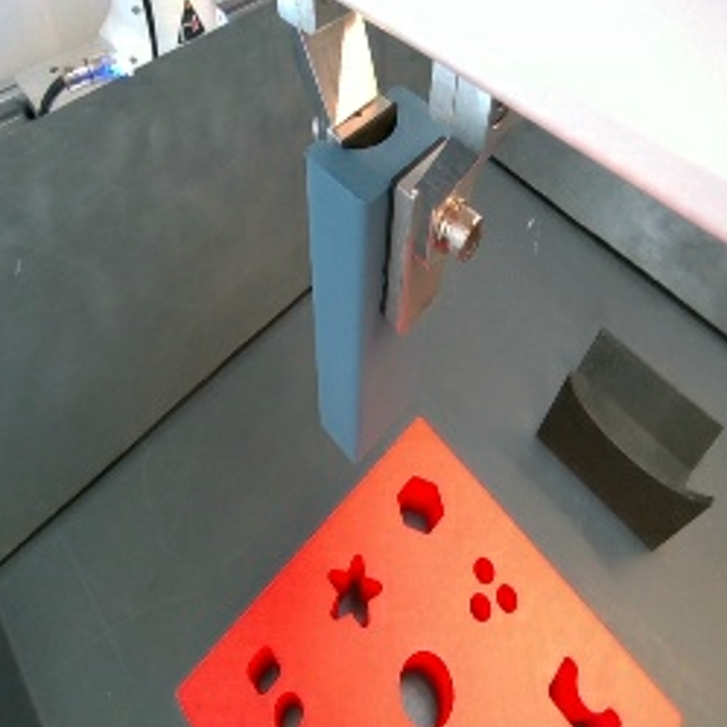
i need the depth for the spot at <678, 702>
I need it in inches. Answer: 13.4in.
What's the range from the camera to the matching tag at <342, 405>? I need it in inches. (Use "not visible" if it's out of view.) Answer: not visible
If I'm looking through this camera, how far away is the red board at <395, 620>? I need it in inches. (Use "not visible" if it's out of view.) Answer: 12.0in.
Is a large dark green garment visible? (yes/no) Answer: No.
